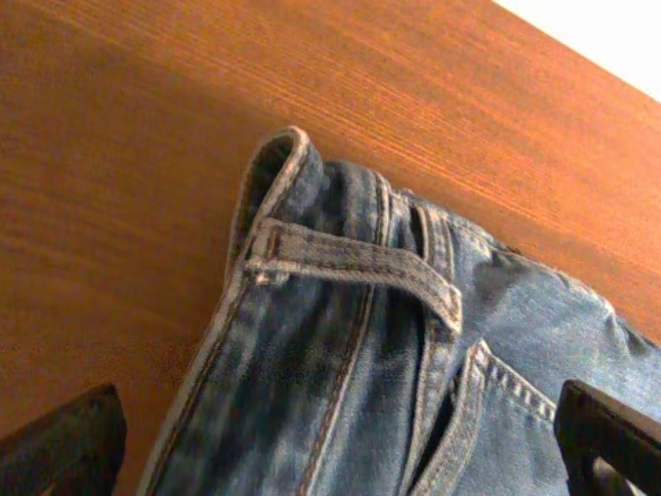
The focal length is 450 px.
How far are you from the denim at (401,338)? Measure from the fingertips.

Close to 7.2cm.

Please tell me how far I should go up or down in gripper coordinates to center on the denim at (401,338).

Shift 2.9cm down.

